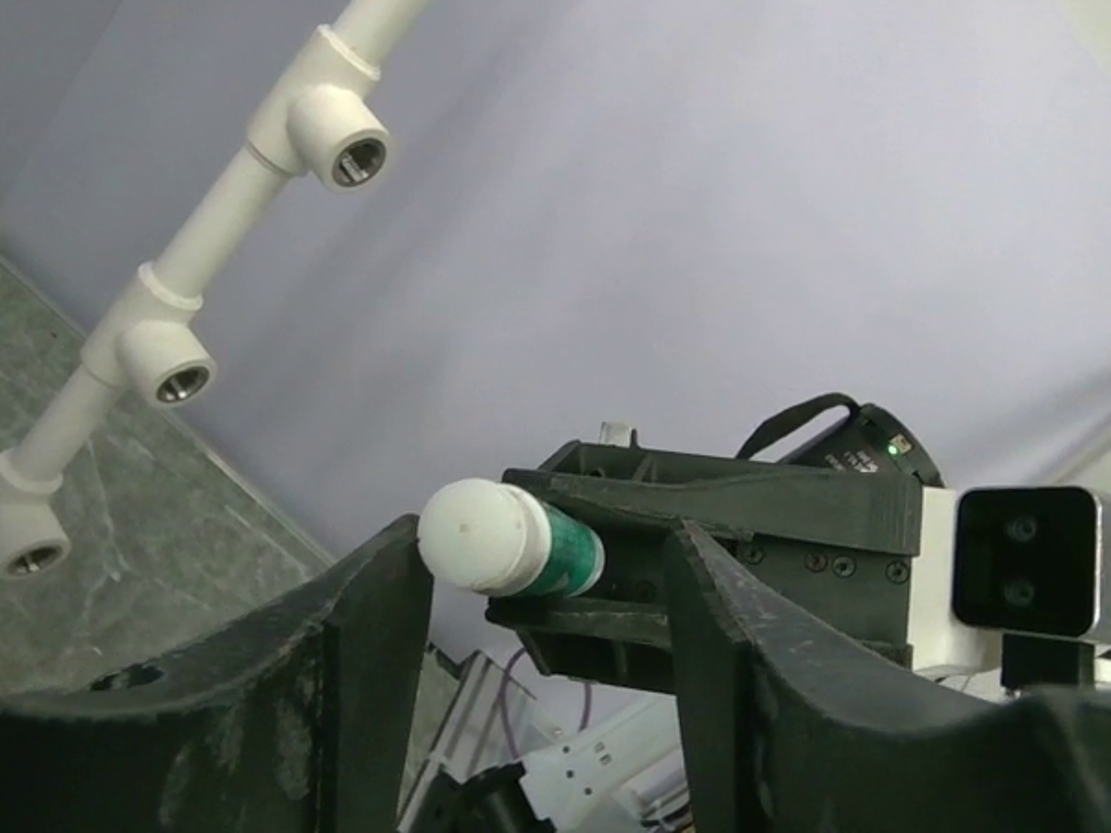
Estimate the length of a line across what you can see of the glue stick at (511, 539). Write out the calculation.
Actual size ~ 1.9 cm
Opposite edges: (511, 485), (511, 595)
Apparent size = 595 - 485 = 110 px
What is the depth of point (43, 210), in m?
0.839
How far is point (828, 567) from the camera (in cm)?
22.3
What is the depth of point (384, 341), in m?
0.836
